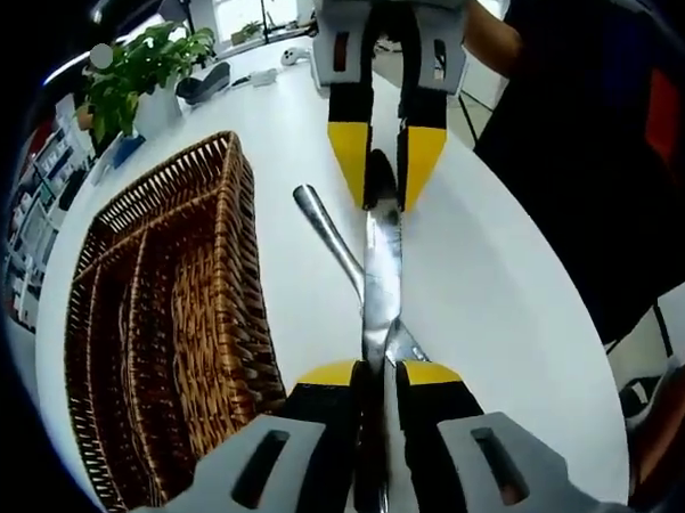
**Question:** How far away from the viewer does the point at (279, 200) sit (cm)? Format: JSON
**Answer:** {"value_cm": 20.7}

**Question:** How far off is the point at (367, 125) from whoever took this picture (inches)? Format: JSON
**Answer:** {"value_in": 4.3}

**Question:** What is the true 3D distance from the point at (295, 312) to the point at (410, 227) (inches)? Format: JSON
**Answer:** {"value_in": 4.1}

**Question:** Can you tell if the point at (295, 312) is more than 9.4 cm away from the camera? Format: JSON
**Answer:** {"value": true}

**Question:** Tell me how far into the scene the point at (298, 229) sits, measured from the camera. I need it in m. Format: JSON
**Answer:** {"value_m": 0.187}

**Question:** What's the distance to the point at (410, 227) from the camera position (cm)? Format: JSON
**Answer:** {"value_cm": 17.6}

